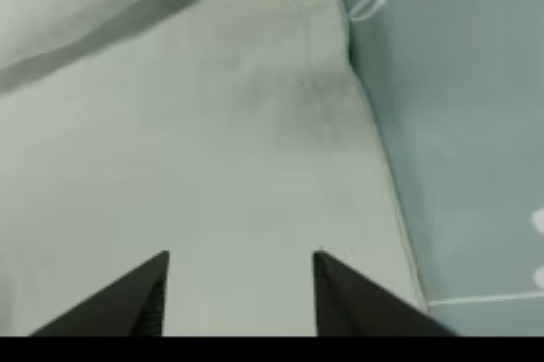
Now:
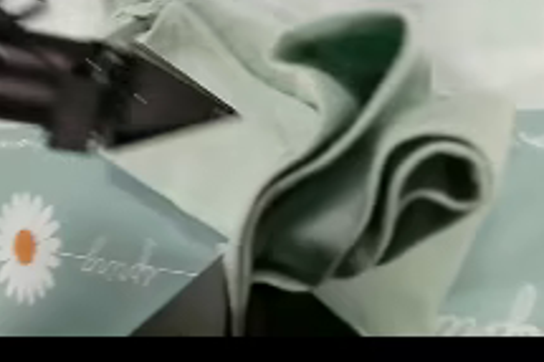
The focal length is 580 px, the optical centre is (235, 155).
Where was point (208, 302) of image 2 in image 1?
on the gripper
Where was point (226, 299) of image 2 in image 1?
on the gripper
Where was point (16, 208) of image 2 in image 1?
out of view
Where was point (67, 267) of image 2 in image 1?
out of view
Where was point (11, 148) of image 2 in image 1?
out of view
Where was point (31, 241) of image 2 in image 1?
out of view
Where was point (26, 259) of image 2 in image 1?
out of view
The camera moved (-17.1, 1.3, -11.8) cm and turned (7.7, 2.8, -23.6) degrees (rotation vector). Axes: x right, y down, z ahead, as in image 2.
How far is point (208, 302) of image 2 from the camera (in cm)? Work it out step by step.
Match in image 1: it moves with the camera, so can't triangulate
Estimated depth ≈ 14.8 cm
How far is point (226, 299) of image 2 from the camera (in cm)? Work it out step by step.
Match in image 1: it moves with the camera, so can't triangulate
Estimated depth ≈ 15.4 cm
